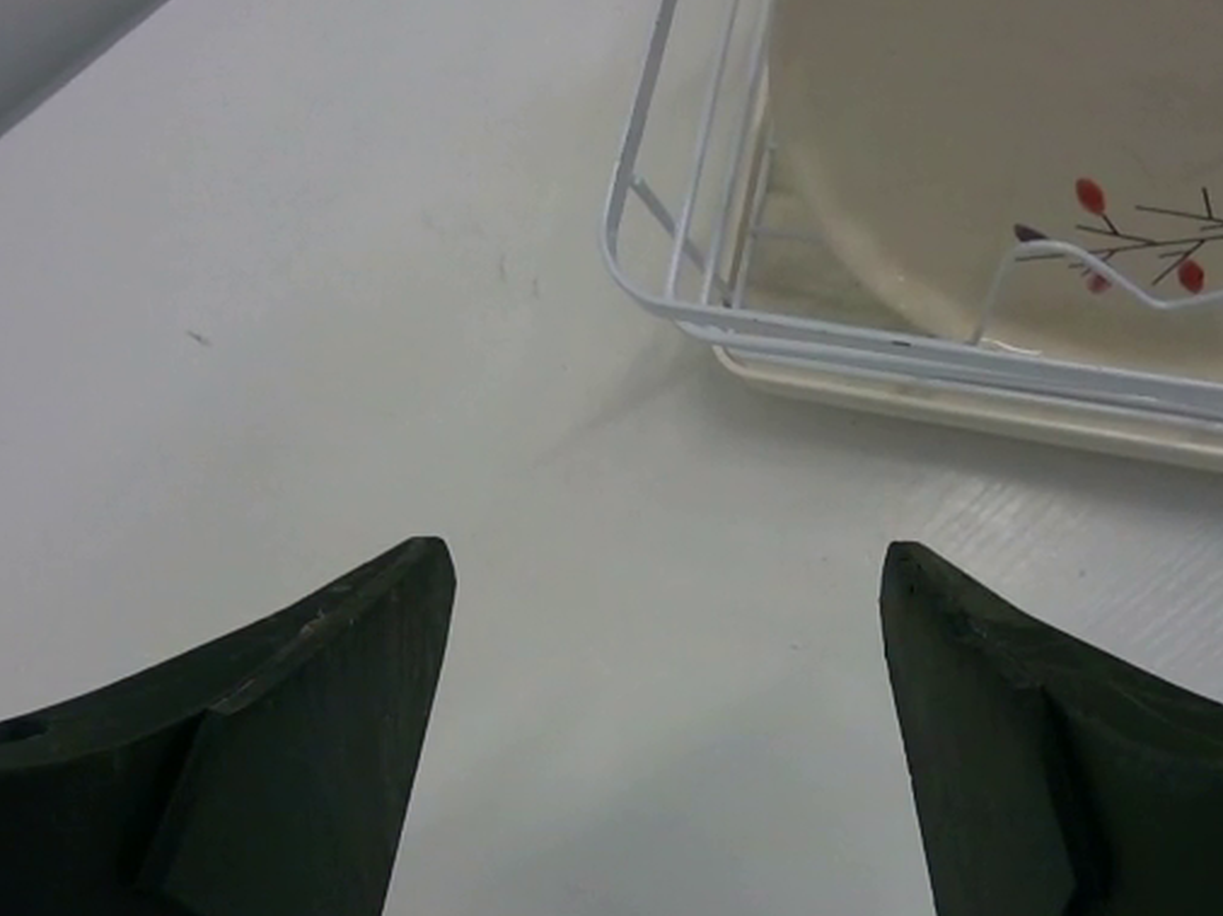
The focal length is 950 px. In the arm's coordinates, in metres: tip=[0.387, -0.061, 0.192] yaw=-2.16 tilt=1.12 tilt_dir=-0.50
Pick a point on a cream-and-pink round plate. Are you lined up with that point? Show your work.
Cream-and-pink round plate: pixel (1178, 71)
Going straight down, the gripper lands at: (779, 593)
Offset right in the image ≈ 0.106 m
Offset up in the image ≈ 0.107 m
Image right, in the arm's axes = (cos(yaw), sin(yaw)) = (cos(-2.16), sin(-2.16)) = (-0.556, -0.831)
Image up, in the arm's axes = (-sin(yaw), cos(yaw)) = (0.831, -0.556)
Move = offset right × image right + offset up × image up = 0.106 × (-0.556, -0.831) + 0.107 × (0.831, -0.556) = (0.030, -0.148) m
Goal = tip + move = (0.387, -0.061) + (0.030, -0.148) = (0.417, -0.209) m
Length of the move = √(0.030² + (-0.148)²) = 0.151 m
Lined up (within 0.02 m)? 0.151 ≥ 0.02, so no
